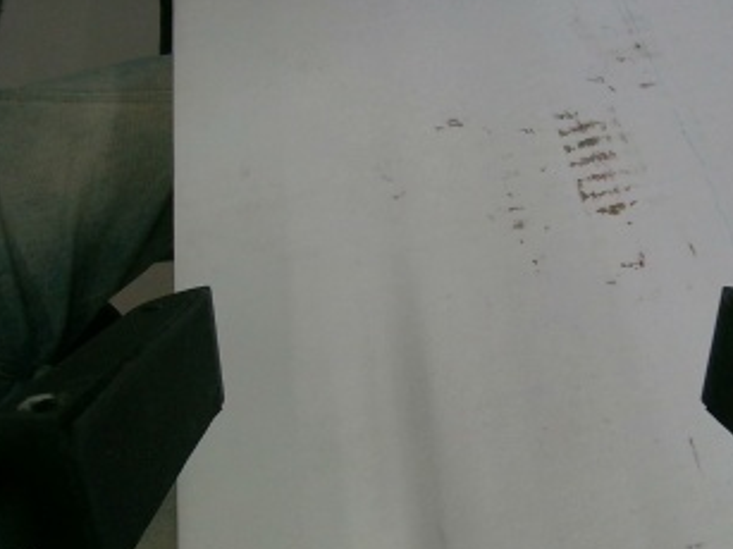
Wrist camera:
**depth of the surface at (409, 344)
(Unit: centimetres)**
Roughly 25.8 cm

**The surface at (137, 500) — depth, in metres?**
Roughly 0.073 m

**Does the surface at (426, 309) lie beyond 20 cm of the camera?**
Yep

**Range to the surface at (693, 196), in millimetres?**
Roughly 278 mm

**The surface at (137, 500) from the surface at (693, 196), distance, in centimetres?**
Roughly 30.8 cm

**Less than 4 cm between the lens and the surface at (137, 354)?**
Nope

